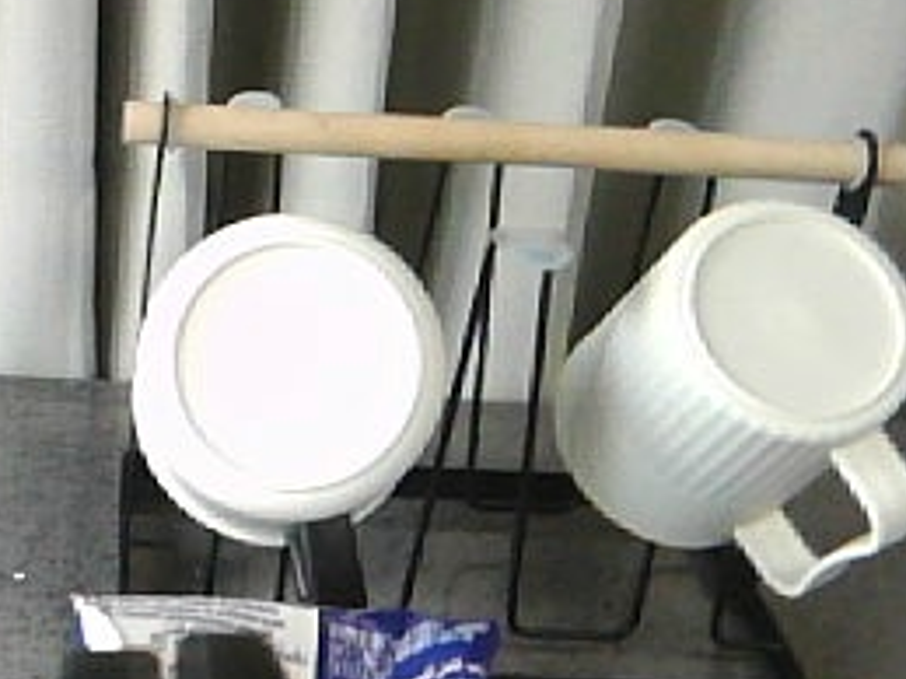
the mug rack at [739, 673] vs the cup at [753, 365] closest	the cup
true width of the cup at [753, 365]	100 millimetres
